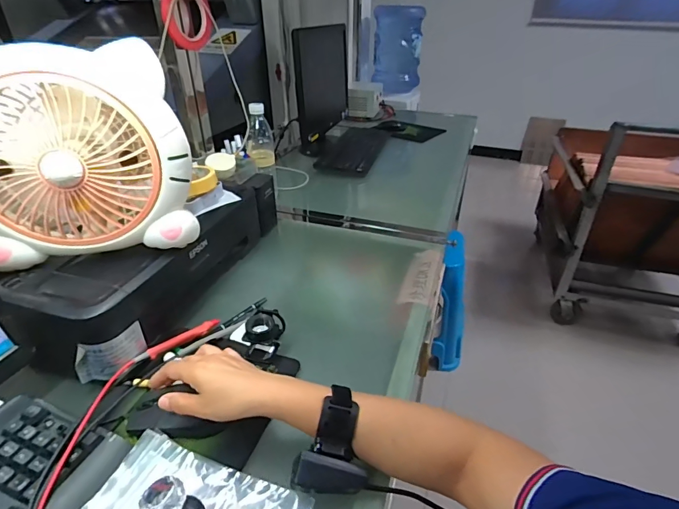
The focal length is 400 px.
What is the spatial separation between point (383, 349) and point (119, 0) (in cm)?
219.6

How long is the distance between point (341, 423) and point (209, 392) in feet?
0.454

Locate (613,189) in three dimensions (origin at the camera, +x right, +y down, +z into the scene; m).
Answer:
(1.177, -0.277, 1.656)

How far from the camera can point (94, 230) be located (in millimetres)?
509

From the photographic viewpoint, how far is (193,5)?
2.623ft

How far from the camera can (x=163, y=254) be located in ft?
1.834

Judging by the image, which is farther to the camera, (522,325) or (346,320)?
(522,325)

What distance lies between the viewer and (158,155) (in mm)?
490

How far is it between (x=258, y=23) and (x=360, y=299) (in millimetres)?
1461

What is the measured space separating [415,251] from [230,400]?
20.00 inches

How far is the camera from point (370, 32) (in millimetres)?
1950

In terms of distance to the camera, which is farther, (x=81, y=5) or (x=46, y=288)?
(x=81, y=5)

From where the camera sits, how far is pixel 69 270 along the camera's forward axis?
0.519m

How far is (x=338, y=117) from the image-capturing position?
1436 millimetres

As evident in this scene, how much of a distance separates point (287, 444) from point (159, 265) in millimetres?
291

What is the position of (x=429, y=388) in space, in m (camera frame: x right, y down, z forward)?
(0.347, 0.513, 1.502)

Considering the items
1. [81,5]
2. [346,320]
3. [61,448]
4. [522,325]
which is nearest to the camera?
[61,448]

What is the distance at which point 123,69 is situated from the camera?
45.4 cm

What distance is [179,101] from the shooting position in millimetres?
852

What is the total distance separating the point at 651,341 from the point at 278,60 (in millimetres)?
1972

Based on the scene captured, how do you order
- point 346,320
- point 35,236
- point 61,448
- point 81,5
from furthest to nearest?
point 81,5 > point 346,320 > point 35,236 > point 61,448

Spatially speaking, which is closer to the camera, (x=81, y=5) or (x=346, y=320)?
(x=346, y=320)

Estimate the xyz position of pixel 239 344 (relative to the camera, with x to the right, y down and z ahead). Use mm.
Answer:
(-142, 129, 572)
